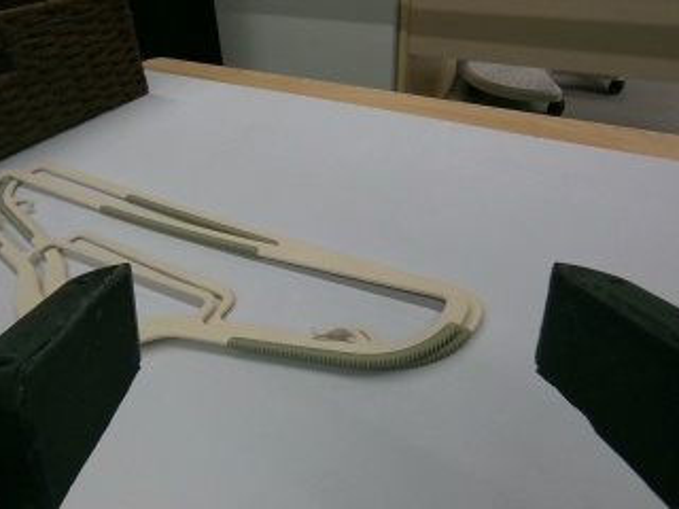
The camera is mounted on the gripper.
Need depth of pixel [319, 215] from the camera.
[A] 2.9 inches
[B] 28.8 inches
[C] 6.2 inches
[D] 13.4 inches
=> D
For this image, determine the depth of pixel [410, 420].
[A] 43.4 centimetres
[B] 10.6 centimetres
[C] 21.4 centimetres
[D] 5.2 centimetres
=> C
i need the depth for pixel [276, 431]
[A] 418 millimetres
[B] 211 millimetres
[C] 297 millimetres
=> B
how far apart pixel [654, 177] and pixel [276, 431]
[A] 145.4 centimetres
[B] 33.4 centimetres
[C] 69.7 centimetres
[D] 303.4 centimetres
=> B
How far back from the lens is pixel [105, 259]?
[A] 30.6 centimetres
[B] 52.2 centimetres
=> A
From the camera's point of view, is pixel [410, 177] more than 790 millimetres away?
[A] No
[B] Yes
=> A
